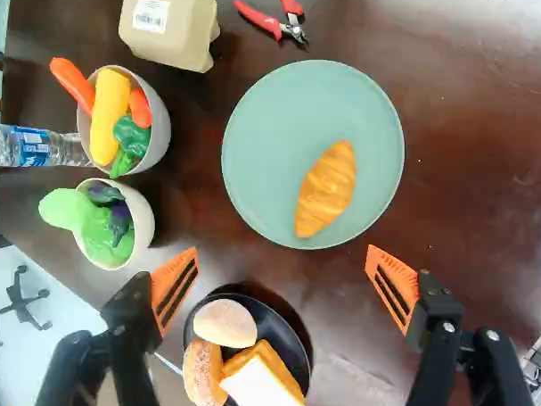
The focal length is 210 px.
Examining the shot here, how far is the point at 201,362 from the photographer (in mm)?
365

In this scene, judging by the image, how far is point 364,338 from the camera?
0.316m

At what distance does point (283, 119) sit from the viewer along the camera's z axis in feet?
1.016

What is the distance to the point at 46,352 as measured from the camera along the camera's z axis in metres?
2.094

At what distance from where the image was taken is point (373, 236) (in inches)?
11.58

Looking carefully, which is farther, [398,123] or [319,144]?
[319,144]

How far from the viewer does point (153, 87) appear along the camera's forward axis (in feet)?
1.291

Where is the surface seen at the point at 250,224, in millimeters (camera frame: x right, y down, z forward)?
(-33, 34, 340)

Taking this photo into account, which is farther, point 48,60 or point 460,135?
point 48,60

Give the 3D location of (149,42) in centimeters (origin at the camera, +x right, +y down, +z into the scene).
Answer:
(-16.7, -22.2, 30.4)

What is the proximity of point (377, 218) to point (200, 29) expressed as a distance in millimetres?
348

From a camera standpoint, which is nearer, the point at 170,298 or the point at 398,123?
the point at 170,298

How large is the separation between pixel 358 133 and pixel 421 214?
0.136 meters

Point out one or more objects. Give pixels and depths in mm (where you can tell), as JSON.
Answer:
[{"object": "water bottle", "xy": [33, 147]}, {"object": "beige carton", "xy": [168, 25], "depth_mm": 289}, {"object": "round blue-green plate", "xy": [269, 135], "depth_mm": 320}, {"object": "bun", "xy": [225, 323], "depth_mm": 334}, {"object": "bread slice", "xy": [262, 384], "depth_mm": 337}, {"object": "speckled roll", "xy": [203, 376], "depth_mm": 362}]

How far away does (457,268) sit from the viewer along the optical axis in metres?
0.263

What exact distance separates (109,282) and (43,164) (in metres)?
0.279

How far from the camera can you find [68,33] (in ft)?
1.480

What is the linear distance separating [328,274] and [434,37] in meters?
0.337
